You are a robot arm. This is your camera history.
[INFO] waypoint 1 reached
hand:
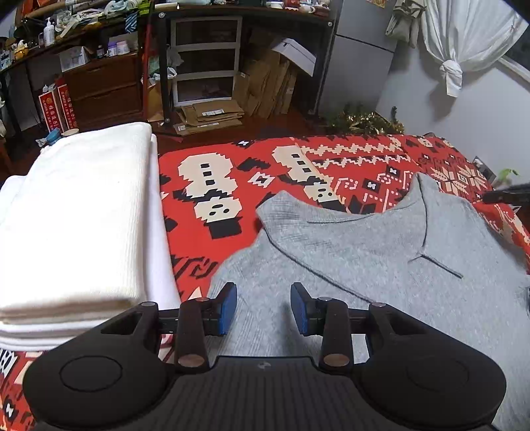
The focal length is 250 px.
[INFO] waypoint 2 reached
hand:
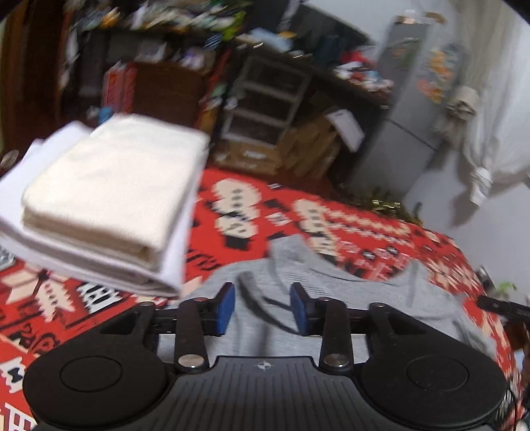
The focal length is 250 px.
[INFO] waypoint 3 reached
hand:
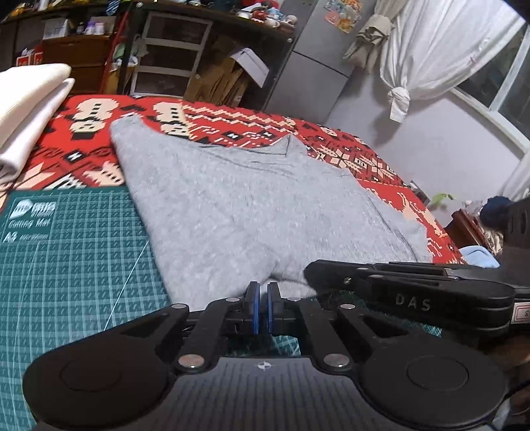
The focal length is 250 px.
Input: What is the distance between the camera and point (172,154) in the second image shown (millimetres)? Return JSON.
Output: {"answer_mm": 250}
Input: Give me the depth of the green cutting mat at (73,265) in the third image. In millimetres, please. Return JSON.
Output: {"answer_mm": 130}
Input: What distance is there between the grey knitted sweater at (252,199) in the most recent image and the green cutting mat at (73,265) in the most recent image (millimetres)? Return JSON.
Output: {"answer_mm": 170}
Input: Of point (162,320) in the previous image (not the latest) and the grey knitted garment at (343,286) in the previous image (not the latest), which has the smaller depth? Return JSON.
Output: {"answer": "point (162,320) in the previous image (not the latest)"}
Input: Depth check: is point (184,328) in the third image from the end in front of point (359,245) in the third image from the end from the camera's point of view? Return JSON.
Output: {"answer": true}
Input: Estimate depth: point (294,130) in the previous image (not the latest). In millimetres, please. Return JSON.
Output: {"answer_mm": 1625}
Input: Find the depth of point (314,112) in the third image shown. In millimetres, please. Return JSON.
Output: {"answer_mm": 1654}
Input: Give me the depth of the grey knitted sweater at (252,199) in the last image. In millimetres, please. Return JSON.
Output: {"answer_mm": 238}
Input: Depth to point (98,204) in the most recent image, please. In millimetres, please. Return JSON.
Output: {"answer_mm": 171}
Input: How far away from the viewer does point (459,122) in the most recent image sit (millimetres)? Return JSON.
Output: {"answer_mm": 914}
